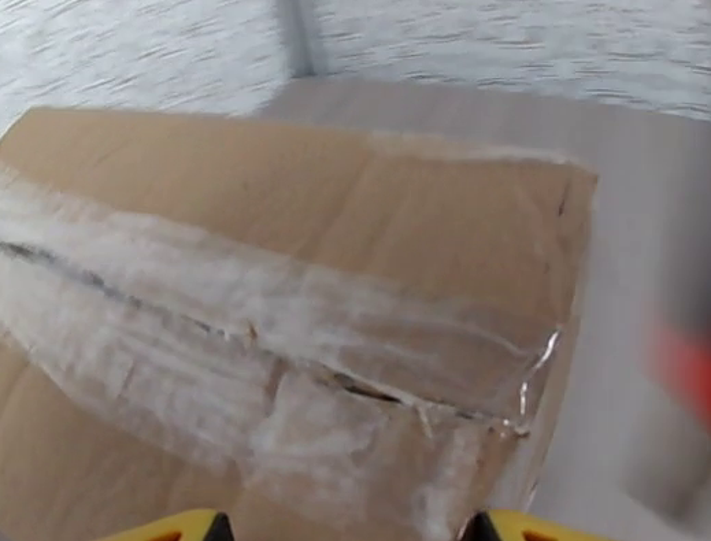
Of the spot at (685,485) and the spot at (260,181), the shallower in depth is the spot at (260,181).
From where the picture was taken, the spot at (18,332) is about 13.9 centimeters away.
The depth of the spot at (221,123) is 17.4 centimeters.
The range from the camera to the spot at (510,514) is 8.6 centimeters.
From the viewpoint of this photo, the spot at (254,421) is 11.1 centimeters away.
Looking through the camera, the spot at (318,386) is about 11.3 centimeters away.
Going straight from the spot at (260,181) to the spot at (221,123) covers 3.3 centimeters.
